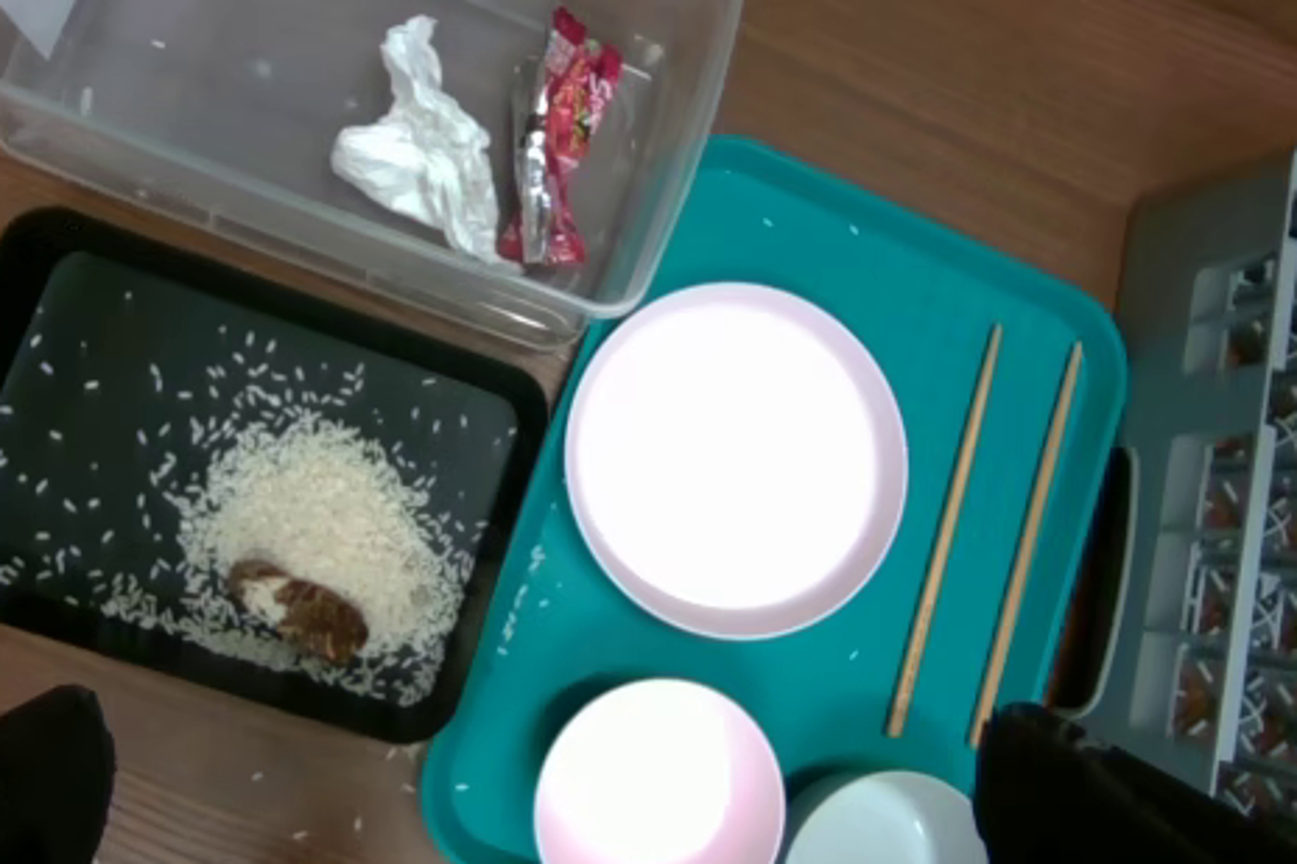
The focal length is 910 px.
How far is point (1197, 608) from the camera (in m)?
0.45
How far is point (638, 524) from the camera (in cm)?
47.3
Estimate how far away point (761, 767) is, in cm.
43.1
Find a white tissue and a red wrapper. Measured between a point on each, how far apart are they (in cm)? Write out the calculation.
White tissue: at (412, 160), depth ≈ 44.8 cm
Red wrapper: at (580, 65), depth ≈ 47.8 cm
Offset across the image ≈ 10.2 cm
Depth offset = 47.8 − 44.8 = 3.0 cm
Straight-line distance = √(offset across the image² + depth offset²) = √(10.2² + 3.0²) = 10.6 cm
